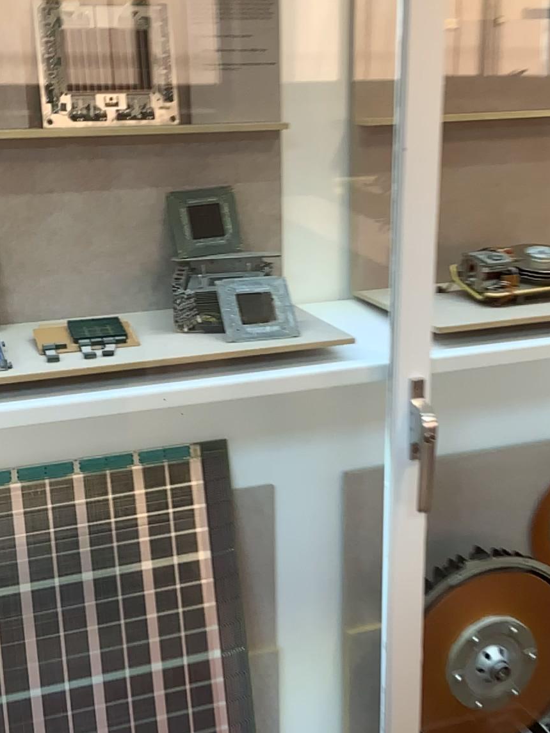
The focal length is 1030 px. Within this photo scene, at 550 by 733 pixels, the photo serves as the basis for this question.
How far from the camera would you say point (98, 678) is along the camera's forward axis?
170cm

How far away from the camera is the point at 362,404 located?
6.11 feet

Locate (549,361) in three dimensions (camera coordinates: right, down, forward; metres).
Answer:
(0.53, -0.01, 1.96)

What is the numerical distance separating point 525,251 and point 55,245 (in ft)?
2.63

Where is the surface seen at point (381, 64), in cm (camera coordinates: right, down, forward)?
(17, -49, 164)

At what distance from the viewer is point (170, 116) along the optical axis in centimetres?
143

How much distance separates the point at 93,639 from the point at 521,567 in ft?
2.53

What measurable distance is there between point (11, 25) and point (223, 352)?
0.55 metres

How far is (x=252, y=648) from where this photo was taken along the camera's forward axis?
1.84 m

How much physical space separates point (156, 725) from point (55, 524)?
0.38 meters

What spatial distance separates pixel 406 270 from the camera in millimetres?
1420

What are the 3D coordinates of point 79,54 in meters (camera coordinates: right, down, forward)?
(-0.27, -0.43, 1.41)

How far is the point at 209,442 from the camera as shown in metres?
1.76

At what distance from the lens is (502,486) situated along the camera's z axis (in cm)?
198

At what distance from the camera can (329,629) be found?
194 centimetres

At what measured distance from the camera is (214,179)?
1603 mm
